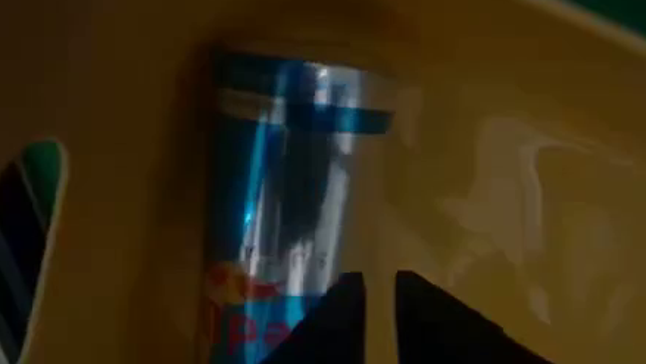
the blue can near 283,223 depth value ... 13.3 centimeters.
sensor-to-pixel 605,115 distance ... 16.6 centimeters.
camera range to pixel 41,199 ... 17.3 centimeters.
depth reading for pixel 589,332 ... 18.5 centimeters.
